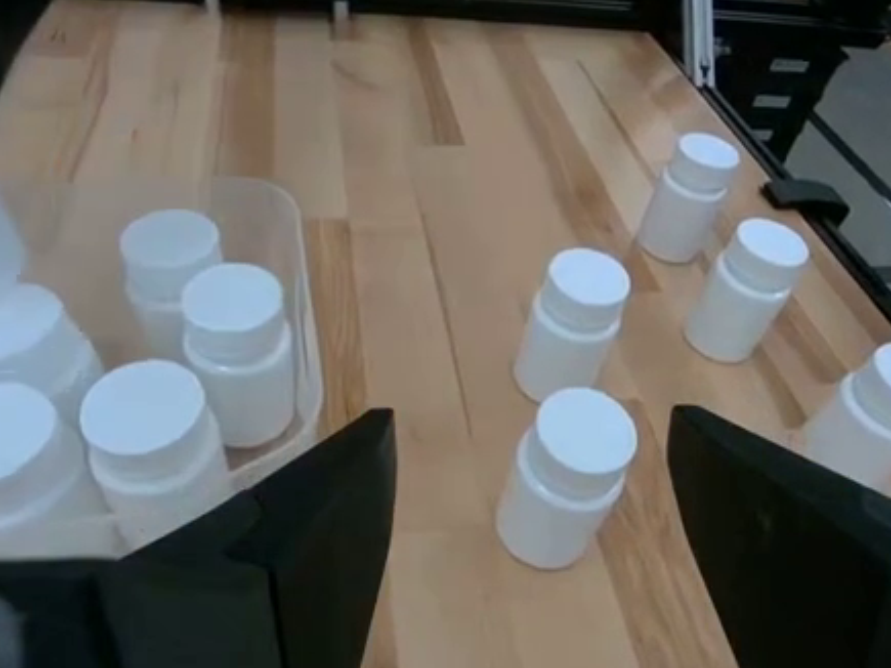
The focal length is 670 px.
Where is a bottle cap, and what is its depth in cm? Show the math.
Location: (173, 236)
Edge pixels: (125, 264), (219, 245)
Apparent span = sqrt((219 - 125)^2 + (264 - 245)^2) = 96 px
Physical span ≈ 3.5 cm
Depth = focal length * physical span / apparent span = 670 * 3.5 / 96 = 24.4 cm
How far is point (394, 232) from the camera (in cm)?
39.3
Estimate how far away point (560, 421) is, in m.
0.23
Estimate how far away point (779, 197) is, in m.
0.47
